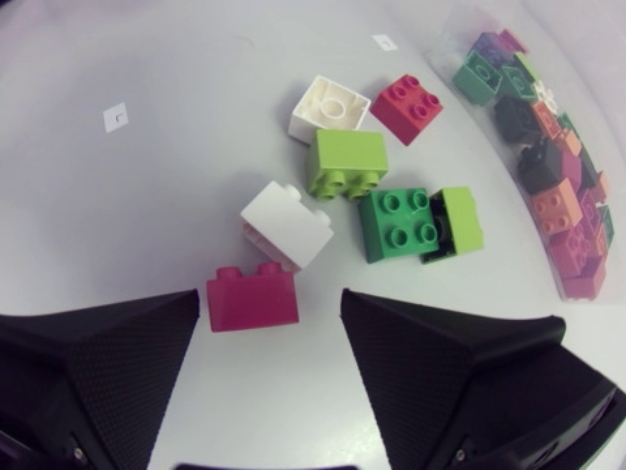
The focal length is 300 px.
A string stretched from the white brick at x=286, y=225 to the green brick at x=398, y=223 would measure 5.4cm.
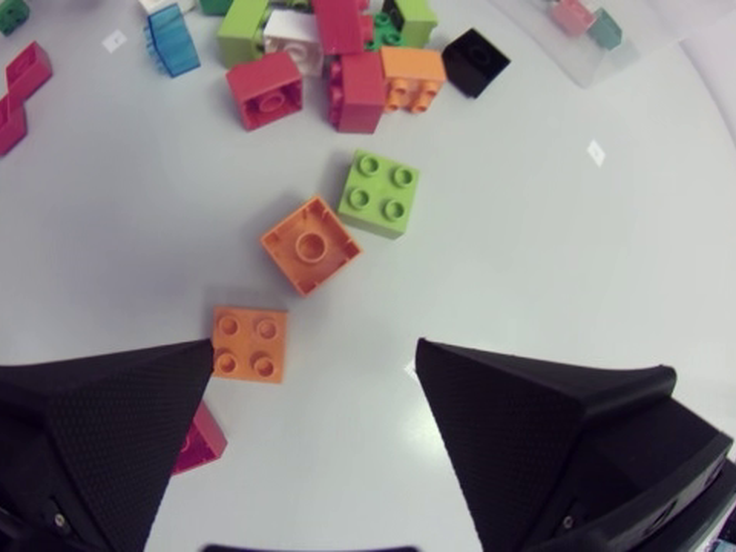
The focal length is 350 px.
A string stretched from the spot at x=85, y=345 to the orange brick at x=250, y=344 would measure 10.1cm.
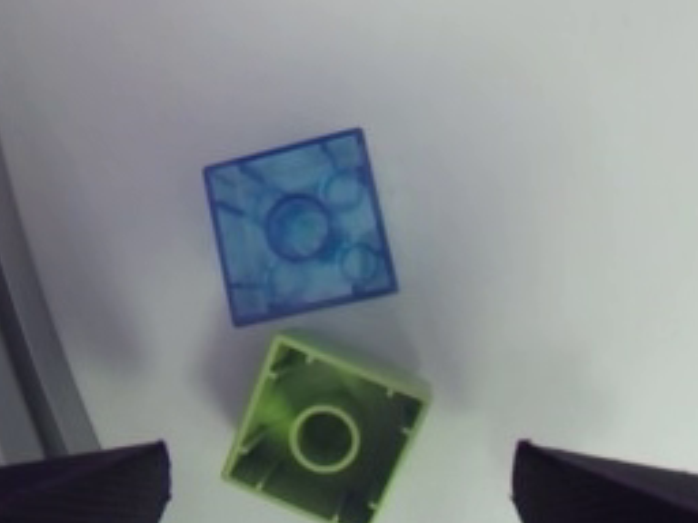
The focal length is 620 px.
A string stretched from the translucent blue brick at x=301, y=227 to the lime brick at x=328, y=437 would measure 4.1cm.
